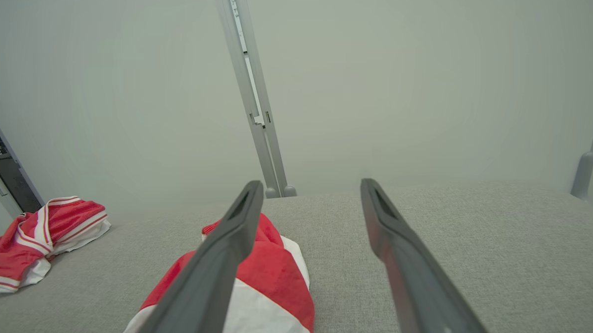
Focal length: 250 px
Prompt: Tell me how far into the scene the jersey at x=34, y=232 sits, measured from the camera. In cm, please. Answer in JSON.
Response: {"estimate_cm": 44.0}

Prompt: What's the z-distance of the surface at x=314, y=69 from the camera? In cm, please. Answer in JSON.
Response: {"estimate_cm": 70.1}

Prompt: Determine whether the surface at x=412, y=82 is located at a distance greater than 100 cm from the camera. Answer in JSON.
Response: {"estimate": false}

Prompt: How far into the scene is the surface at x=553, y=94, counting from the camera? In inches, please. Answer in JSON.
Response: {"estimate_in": 24.6}

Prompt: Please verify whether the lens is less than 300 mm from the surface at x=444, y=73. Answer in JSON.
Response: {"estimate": false}

